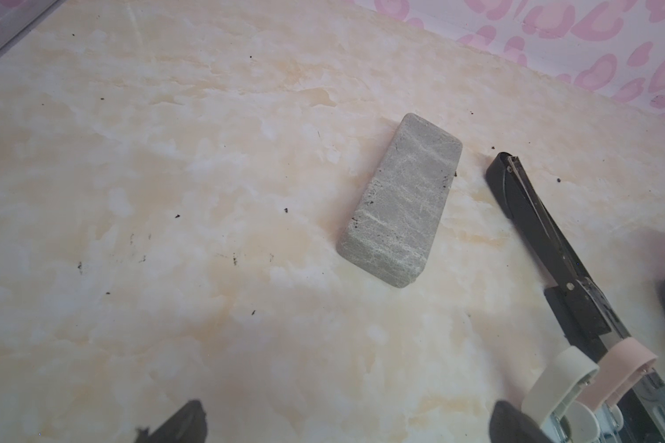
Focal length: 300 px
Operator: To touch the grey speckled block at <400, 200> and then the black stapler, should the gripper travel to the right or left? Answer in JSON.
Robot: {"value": "right"}
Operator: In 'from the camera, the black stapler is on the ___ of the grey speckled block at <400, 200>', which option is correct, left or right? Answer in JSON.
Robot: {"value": "right"}
